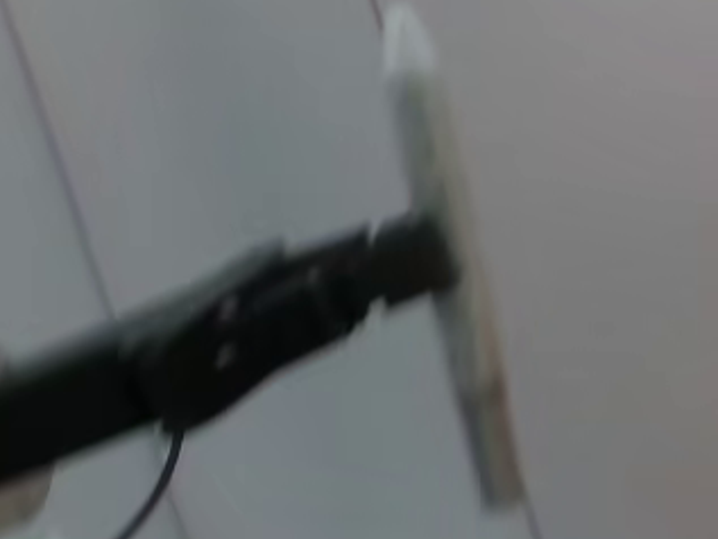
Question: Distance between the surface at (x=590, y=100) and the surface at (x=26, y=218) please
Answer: 52.9 centimeters

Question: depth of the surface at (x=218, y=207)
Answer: 87.8 centimeters

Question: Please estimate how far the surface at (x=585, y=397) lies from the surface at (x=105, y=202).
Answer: 44.7 centimeters

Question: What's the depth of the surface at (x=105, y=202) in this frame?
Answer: 99.1 centimeters

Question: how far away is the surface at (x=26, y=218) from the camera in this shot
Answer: 101.4 centimeters

